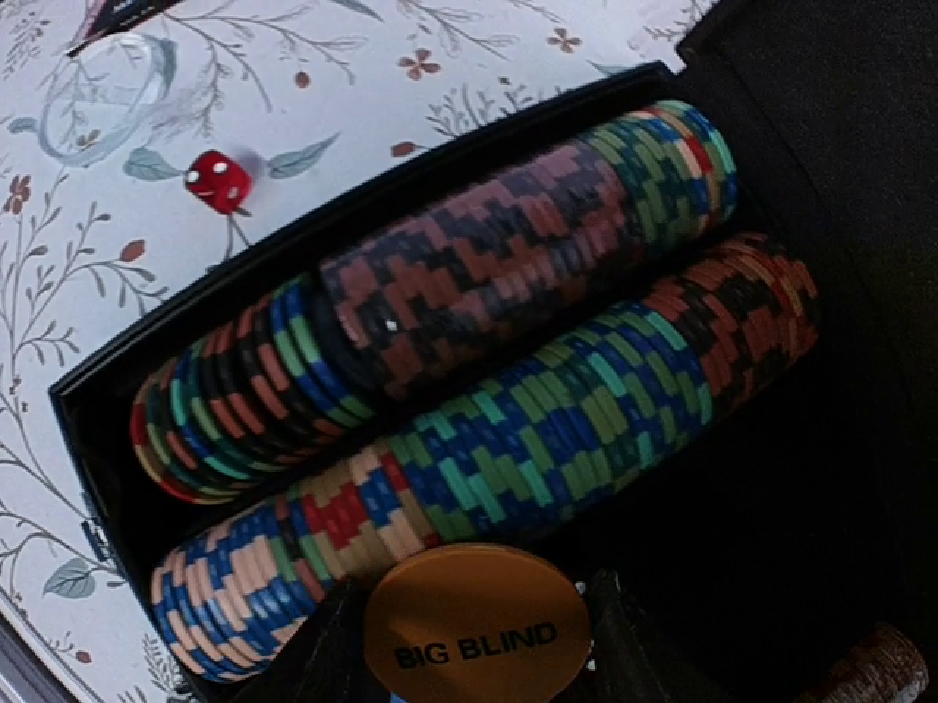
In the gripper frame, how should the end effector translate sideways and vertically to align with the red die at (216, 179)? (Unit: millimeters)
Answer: Left: 79 millimeters, up: 77 millimeters.
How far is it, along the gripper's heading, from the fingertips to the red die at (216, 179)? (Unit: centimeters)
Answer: 8.0 centimeters.
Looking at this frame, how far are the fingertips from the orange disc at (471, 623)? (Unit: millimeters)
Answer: 8 millimeters.
